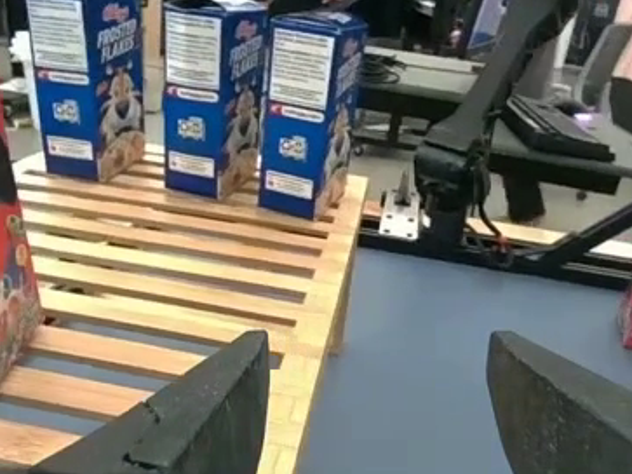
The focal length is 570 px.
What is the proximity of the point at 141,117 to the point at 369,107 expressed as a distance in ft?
2.431

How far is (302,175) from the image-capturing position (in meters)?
0.360

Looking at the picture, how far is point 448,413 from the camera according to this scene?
46.8 centimetres

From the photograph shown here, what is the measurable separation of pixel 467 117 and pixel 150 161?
1.327 ft

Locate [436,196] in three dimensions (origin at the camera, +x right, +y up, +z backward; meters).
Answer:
(0.152, 0.051, -0.714)

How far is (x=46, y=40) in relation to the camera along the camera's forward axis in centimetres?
35.4

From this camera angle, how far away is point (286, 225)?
1.180 feet

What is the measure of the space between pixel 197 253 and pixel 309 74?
123 millimetres

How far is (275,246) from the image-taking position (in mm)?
336

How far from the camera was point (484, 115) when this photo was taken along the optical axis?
2.244ft

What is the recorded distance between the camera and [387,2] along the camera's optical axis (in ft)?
1.454

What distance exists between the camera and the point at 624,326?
1.976 feet

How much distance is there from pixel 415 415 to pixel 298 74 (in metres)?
0.290

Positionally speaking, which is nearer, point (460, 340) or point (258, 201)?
point (258, 201)

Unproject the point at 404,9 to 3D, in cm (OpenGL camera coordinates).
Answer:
(7.0, 17.9, -44.8)

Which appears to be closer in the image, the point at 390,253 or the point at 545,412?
the point at 545,412

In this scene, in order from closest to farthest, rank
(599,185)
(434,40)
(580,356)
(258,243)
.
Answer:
(258,243), (434,40), (580,356), (599,185)

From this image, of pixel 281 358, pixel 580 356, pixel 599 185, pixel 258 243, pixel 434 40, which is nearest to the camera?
pixel 281 358

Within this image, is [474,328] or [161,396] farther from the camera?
[474,328]

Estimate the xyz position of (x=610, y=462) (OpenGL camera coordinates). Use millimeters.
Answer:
(35, -27, -66)

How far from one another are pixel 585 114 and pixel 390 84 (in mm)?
705

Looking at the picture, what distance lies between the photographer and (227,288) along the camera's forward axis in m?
0.289

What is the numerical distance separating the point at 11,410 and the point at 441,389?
37.7cm
